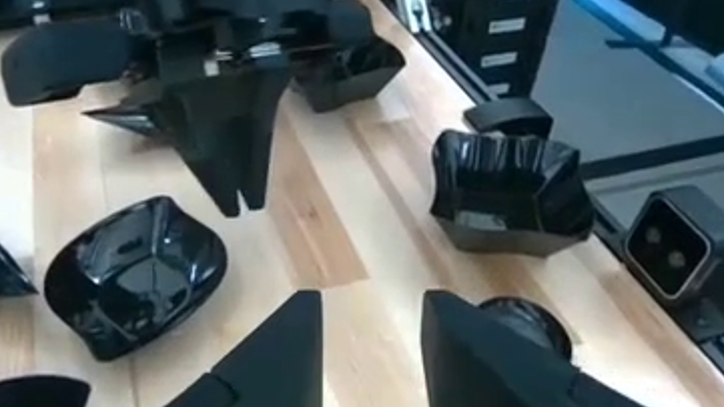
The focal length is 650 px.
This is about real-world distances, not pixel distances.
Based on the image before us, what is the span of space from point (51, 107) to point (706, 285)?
17.29 inches

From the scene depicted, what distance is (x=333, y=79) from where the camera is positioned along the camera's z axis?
0.502 m

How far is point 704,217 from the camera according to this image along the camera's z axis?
33.4cm

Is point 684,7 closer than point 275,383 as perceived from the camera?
No

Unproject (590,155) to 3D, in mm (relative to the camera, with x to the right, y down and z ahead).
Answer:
(656, -138, 1924)

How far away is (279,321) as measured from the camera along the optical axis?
3.59 inches

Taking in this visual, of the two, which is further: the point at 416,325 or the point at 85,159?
the point at 85,159

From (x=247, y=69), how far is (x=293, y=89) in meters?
0.189

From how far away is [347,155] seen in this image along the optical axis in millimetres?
445

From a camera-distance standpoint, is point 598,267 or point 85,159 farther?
point 85,159

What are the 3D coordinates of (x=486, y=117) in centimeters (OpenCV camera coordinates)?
(8.9, -6.2, 47.9)

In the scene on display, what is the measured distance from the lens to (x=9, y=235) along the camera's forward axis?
0.368m

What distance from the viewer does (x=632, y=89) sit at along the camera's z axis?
222.7cm

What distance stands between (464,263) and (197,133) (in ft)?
0.547

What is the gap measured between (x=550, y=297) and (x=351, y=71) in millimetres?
243

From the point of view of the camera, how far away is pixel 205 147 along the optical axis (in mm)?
315

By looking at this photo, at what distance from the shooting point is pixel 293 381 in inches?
2.83

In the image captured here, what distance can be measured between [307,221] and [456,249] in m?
0.090

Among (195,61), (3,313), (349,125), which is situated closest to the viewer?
(195,61)

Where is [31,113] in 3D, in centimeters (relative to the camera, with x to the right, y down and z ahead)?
(-24.4, -6.6, 46.2)

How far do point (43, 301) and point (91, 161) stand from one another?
4.82 inches

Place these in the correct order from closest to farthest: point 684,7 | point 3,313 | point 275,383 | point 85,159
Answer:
point 275,383 → point 3,313 → point 85,159 → point 684,7

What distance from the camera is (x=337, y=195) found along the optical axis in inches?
16.28
